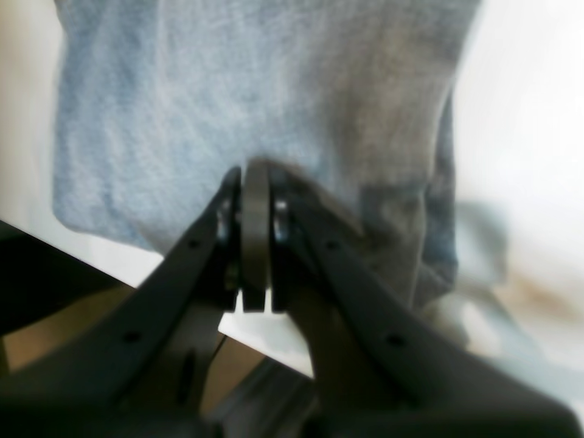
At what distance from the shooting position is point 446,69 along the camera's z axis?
0.115 meters

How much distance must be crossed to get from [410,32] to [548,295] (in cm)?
10.1

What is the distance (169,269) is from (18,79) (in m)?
0.287

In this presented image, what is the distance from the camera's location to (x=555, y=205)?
0.115m

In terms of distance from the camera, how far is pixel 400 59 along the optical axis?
117 mm

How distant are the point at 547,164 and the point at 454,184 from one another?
0.087 feet

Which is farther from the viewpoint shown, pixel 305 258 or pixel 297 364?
pixel 297 364

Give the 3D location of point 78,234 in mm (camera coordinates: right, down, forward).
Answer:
(-178, 13, 262)

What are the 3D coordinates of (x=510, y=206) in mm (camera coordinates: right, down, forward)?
(74, -4, 120)

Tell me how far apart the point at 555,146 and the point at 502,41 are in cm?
3.7

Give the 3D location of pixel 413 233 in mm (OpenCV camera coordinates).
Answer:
(42, 5, 120)

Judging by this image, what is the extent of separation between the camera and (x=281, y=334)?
0.603 feet

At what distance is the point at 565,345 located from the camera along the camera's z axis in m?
0.123

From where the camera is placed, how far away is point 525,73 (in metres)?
0.107

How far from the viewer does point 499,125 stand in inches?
4.53

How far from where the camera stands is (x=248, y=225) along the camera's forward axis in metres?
0.093

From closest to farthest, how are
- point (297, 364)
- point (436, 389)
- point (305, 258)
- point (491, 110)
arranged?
point (436, 389), point (305, 258), point (491, 110), point (297, 364)

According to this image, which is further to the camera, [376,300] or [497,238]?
[497,238]

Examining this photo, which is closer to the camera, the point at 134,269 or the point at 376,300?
the point at 376,300

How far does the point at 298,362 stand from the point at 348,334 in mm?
133

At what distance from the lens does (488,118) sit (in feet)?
0.380

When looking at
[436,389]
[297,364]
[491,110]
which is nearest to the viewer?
[436,389]

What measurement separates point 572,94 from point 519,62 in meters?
0.017
